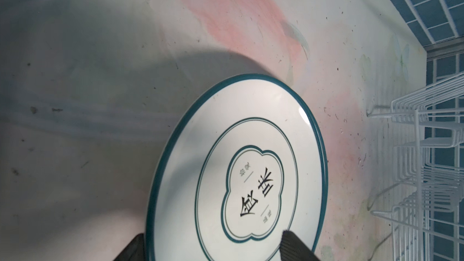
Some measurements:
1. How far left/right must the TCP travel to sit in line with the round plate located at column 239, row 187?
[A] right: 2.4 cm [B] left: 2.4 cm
[A] right: 2.4 cm
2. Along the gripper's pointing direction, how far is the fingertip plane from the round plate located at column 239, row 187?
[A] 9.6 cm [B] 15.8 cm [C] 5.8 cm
[C] 5.8 cm
